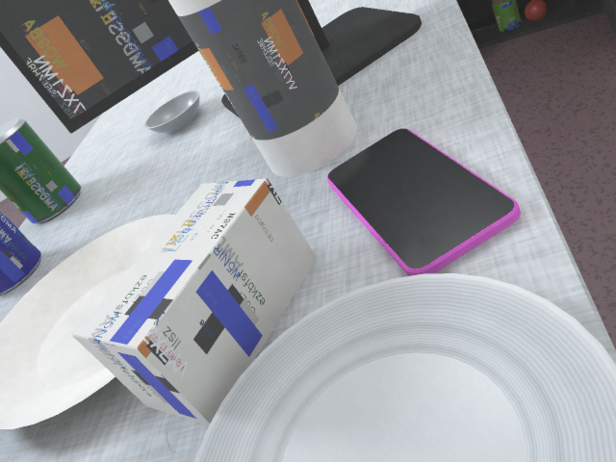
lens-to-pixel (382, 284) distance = 32.6 cm
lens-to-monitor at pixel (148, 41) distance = 59.2 cm
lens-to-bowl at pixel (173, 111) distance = 77.1 cm
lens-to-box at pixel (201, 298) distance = 31.9 cm
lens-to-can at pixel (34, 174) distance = 66.8 cm
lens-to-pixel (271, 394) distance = 30.9 cm
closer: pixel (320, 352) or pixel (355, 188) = pixel (320, 352)
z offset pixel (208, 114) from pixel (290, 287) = 35.3 cm
